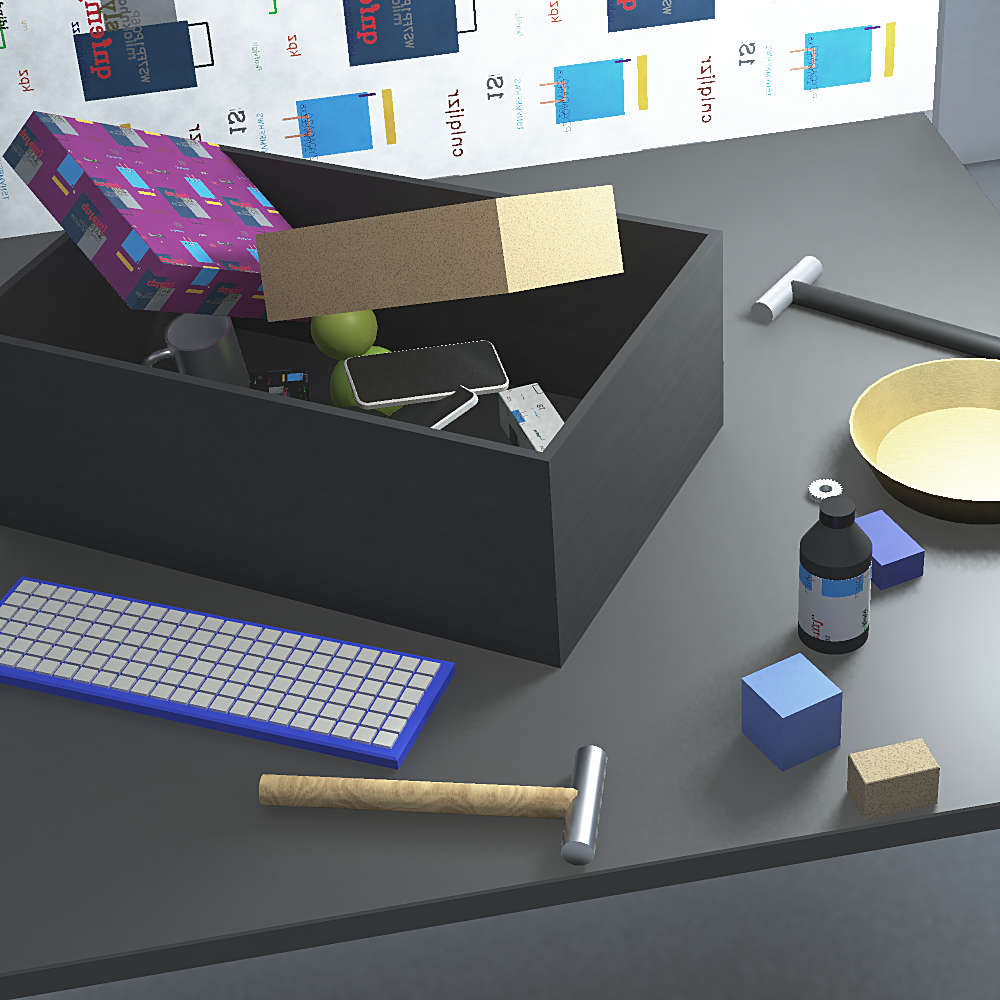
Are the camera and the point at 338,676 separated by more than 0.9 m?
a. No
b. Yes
b. Yes
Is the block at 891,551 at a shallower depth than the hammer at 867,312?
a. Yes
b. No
a. Yes
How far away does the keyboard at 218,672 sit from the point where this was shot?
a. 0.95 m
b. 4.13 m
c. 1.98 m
c. 1.98 m
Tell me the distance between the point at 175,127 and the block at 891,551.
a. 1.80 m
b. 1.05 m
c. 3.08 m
b. 1.05 m
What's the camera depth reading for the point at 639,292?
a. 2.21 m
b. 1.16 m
a. 2.21 m
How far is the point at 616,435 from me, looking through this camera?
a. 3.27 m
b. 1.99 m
b. 1.99 m
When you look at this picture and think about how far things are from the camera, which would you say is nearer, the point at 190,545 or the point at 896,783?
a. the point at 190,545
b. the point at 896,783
b. the point at 896,783
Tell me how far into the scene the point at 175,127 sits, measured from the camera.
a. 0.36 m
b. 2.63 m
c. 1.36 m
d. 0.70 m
b. 2.63 m
